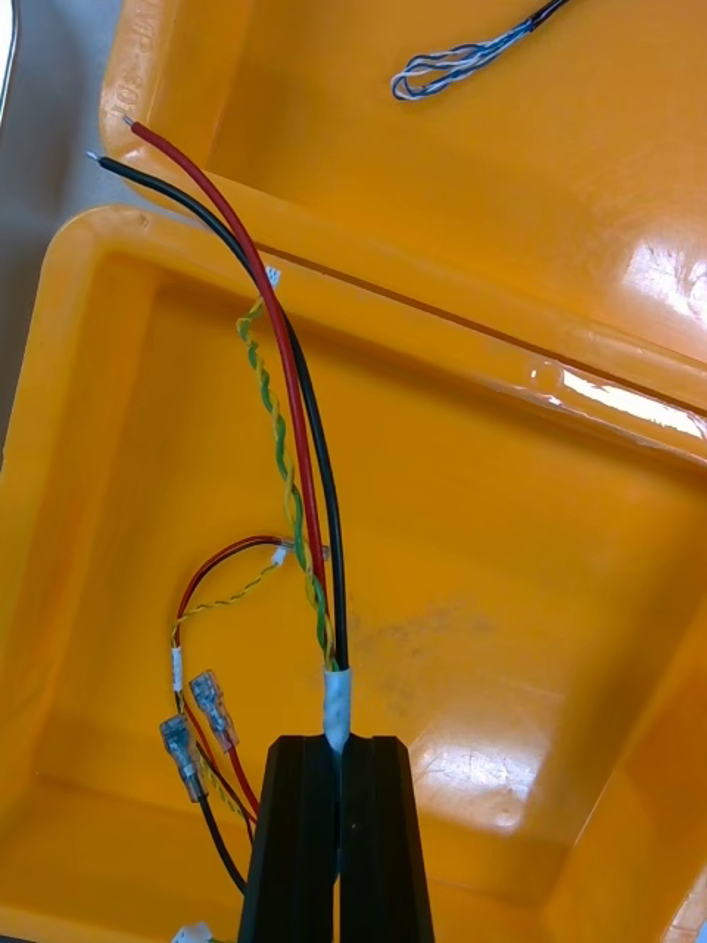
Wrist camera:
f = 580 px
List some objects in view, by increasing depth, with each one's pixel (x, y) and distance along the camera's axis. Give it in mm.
1. blue and white wire: [424, 75]; 233 mm
2. orange plastic tray: [551, 199]; 246 mm
3. orange plastic tray: [526, 547]; 284 mm

